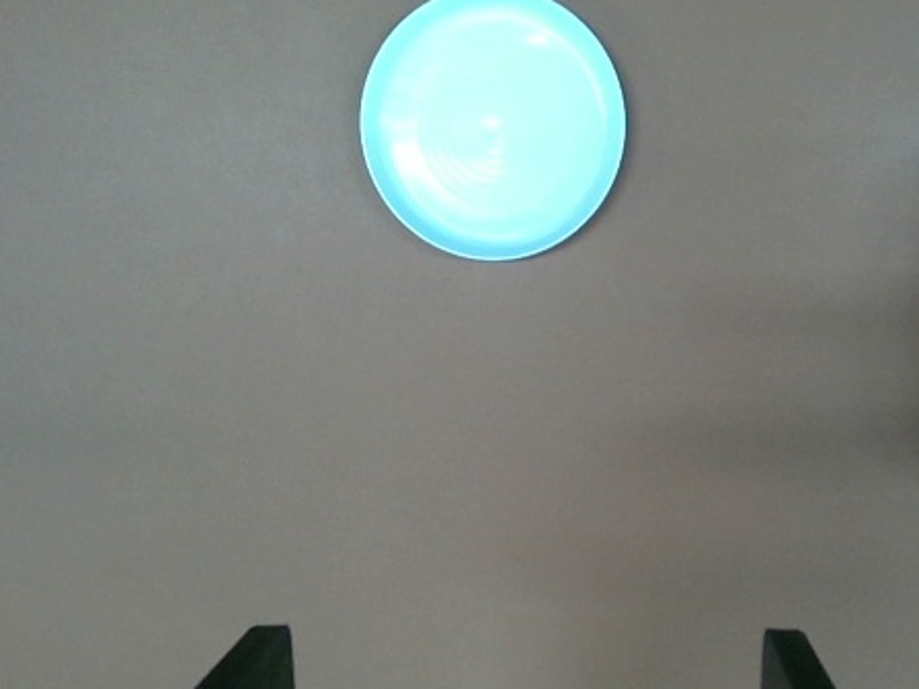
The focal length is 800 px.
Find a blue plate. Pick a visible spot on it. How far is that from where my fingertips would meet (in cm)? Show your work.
Where the fingertips would meet: pixel (526, 674), depth ≈ 16.4 cm
Blue plate: pixel (491, 103), depth ≈ 56.4 cm
Ahead = object depth - fingertip depth = 56.4 - 16.4 = 40.0 cm
Right of the fingertips ≈ -5.0 cm
Down from the fingertips ≈ -25.4 cm
Total distance = √(ahead² + right² + down²) = √(40.0² + (-5.0)² + (-25.4)²) = 47.6 cm
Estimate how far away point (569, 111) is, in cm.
56.3
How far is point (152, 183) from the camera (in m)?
0.582
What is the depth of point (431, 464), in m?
0.618
